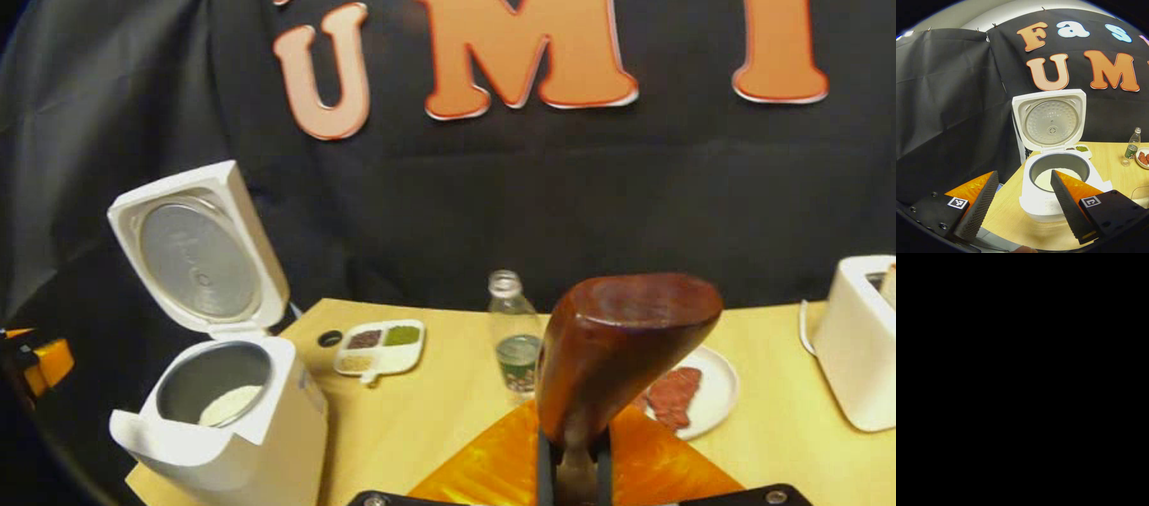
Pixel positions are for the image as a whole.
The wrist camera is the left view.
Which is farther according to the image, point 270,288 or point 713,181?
point 713,181

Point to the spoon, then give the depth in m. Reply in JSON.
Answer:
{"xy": [617, 347], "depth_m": 0.065}

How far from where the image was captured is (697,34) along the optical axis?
0.464m

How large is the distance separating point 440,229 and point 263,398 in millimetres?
543

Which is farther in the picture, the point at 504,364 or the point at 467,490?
the point at 504,364

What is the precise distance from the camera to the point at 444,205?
0.813 m

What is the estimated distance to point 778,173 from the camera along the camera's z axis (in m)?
0.500

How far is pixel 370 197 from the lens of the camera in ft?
2.972

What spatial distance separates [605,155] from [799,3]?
0.478 metres

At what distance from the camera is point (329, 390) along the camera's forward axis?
647 mm

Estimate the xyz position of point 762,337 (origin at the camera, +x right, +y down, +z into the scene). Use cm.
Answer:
(45.6, 16.3, 46.6)

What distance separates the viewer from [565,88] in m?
0.598

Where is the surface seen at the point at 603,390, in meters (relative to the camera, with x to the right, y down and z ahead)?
(0.030, 0.033, 0.076)

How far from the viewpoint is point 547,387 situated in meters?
0.087

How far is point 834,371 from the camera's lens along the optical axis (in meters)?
0.308

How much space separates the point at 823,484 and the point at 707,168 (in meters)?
0.571

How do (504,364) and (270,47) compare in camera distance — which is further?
(270,47)

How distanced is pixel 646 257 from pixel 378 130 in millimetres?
607
